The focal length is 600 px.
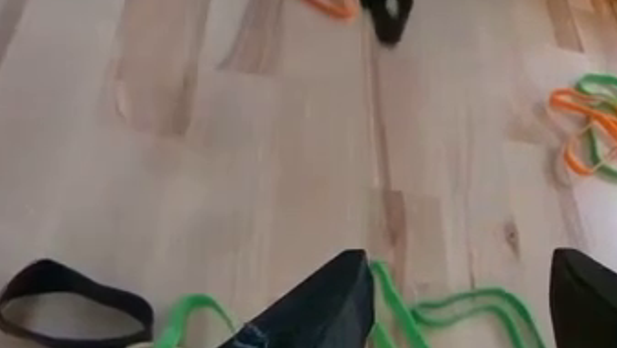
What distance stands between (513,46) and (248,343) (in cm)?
37.6

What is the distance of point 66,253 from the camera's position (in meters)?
0.262

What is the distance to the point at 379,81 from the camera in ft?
1.163

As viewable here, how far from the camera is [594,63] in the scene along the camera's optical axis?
1.341 ft

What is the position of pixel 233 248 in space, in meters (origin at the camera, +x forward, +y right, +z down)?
(0.277, -0.032, 0.033)

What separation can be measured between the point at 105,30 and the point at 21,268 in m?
0.136

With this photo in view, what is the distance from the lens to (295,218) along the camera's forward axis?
0.955 feet

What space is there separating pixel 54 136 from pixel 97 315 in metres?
0.090

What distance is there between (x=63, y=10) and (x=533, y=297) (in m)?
0.285

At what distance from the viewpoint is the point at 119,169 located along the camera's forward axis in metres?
0.289

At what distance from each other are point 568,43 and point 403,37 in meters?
0.136

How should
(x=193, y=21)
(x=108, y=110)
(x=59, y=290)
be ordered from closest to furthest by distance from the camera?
1. (x=59, y=290)
2. (x=108, y=110)
3. (x=193, y=21)

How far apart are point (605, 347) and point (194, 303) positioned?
202 mm

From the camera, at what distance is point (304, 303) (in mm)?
82

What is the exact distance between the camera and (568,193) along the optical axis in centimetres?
33.4

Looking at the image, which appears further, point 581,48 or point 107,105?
point 581,48

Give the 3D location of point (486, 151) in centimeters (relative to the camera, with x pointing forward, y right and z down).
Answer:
(34.0, 10.4, -1.4)

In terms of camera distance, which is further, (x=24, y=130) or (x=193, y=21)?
(x=193, y=21)

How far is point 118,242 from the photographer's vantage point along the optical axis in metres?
0.269

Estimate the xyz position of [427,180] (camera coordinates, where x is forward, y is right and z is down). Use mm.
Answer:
(319, 65, 3)

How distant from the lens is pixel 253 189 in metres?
0.296

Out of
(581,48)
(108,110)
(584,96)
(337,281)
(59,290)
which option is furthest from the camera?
(581,48)

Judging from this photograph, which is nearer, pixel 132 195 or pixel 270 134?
pixel 132 195
